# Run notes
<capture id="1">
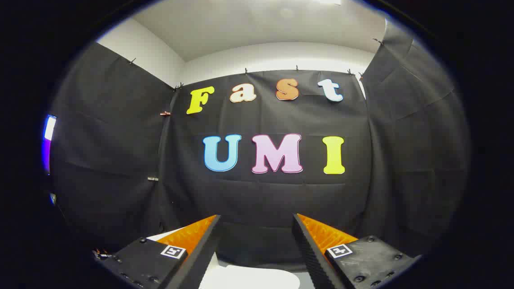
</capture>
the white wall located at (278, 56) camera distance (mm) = 1651
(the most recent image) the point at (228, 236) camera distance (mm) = 915
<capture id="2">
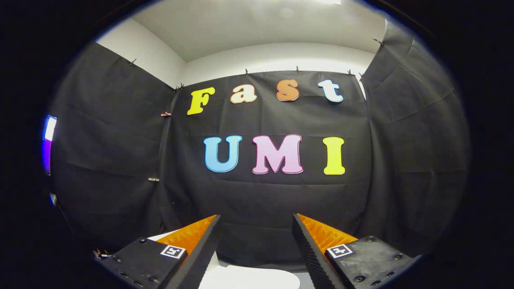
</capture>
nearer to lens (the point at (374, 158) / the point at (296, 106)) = point at (374, 158)
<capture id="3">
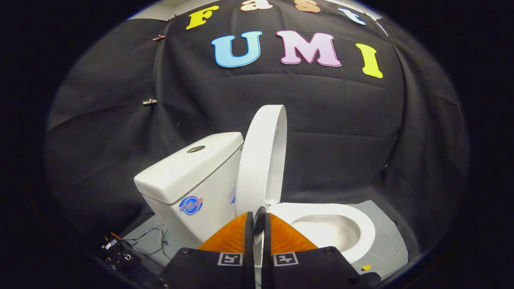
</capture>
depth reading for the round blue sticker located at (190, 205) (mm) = 220
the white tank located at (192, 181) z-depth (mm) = 231
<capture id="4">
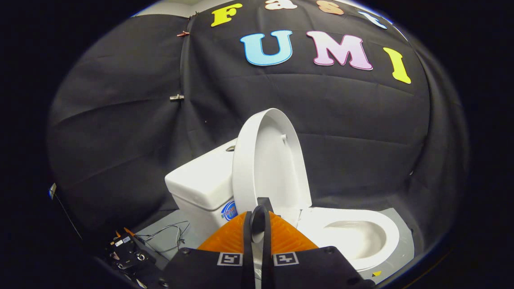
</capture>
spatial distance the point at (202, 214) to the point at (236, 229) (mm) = 112
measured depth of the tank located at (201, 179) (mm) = 186
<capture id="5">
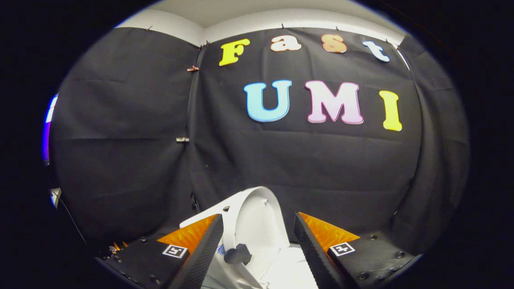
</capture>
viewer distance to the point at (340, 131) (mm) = 782
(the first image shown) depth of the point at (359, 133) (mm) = 949
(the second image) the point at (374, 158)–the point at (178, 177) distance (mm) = 1641
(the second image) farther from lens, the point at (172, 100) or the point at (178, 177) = point at (172, 100)
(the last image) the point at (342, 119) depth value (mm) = 780
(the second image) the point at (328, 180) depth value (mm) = 891
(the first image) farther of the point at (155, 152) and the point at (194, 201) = point at (155, 152)
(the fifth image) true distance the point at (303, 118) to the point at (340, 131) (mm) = 245
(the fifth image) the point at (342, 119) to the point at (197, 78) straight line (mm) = 1371
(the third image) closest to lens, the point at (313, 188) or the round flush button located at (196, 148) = round flush button located at (196, 148)
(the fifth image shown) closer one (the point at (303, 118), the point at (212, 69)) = point at (303, 118)
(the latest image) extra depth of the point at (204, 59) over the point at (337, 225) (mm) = 556
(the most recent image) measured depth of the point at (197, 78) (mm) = 1285
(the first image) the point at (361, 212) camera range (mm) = 755
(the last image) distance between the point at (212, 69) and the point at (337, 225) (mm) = 1877
